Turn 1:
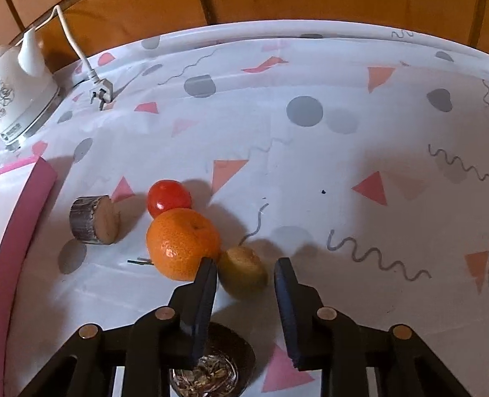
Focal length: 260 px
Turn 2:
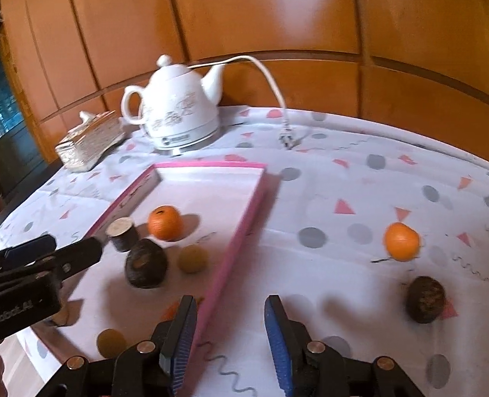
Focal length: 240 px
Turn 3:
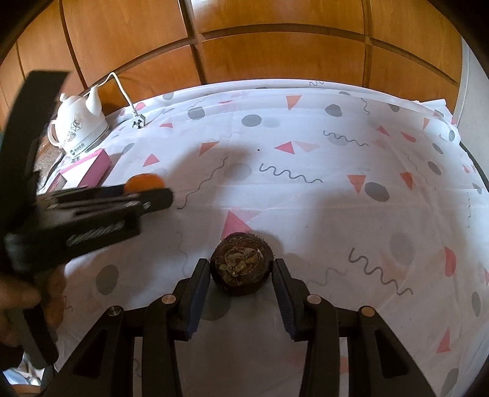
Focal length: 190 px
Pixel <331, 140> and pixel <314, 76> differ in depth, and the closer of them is pixel <331, 140>.
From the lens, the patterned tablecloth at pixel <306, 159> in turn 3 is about 19.9 centimeters away.
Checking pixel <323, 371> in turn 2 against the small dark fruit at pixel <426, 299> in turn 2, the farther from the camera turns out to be the small dark fruit at pixel <426, 299> in turn 2.
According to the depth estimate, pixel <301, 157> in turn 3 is 20.1 centimeters from the camera.
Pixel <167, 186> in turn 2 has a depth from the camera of 35.1 centimeters.
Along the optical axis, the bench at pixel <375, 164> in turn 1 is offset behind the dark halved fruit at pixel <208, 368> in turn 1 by 7.2 centimeters.
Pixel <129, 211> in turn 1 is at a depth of 17.3 centimeters.
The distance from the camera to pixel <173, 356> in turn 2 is 6.4 centimeters.
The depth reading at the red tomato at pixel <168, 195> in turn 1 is 15.0 centimeters.
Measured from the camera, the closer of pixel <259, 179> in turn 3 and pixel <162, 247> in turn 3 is pixel <162, 247> in turn 3.
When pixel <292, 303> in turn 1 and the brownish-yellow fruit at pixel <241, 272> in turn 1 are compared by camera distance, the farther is the brownish-yellow fruit at pixel <241, 272> in turn 1.
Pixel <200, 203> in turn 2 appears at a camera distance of 30.3 centimeters.
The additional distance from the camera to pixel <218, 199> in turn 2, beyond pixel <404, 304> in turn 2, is 13.9 centimeters.
